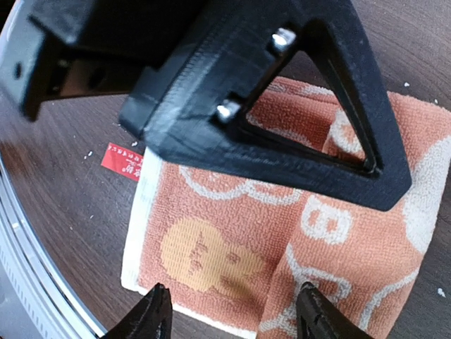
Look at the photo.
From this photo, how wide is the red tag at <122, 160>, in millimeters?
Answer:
16 millimeters.
